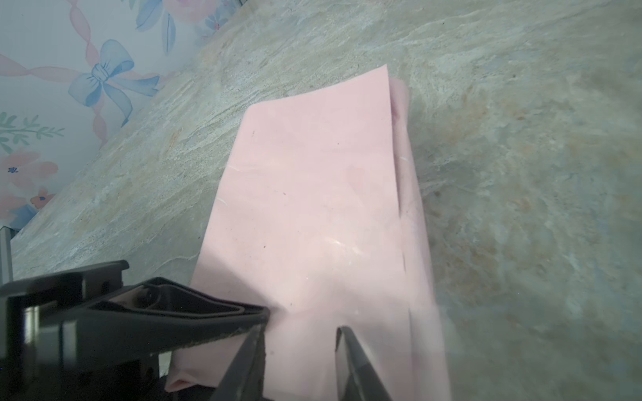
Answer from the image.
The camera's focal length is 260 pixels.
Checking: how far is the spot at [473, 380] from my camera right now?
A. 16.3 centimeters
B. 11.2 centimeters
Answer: A. 16.3 centimeters
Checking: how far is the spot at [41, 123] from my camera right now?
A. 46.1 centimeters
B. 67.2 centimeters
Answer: A. 46.1 centimeters
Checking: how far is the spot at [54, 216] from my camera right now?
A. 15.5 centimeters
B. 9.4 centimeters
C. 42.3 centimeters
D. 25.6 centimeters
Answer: C. 42.3 centimeters
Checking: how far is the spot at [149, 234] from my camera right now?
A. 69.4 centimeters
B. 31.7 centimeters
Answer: B. 31.7 centimeters
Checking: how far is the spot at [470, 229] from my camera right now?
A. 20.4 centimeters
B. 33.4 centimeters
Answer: A. 20.4 centimeters
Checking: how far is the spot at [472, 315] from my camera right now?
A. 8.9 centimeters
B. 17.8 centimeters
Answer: B. 17.8 centimeters
